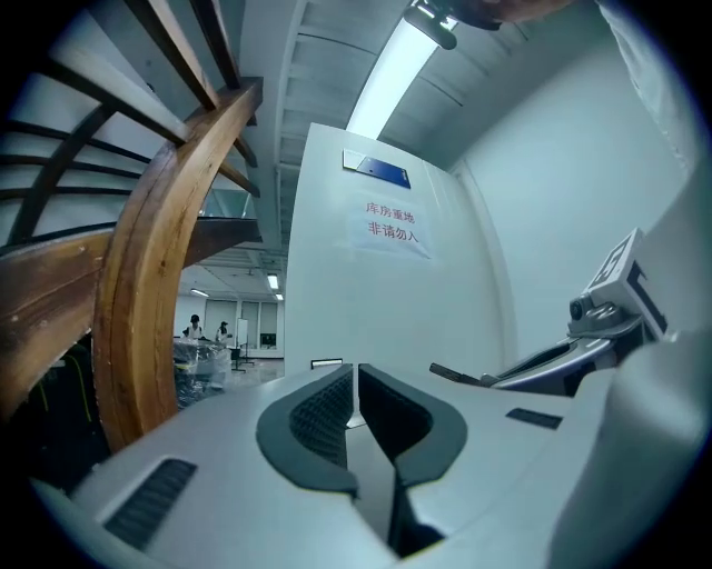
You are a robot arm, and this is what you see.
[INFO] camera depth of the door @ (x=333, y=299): 0.399m
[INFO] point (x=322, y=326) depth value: 0.374m
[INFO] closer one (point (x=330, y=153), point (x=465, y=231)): Point (x=330, y=153)
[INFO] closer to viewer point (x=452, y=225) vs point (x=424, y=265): Point (x=424, y=265)
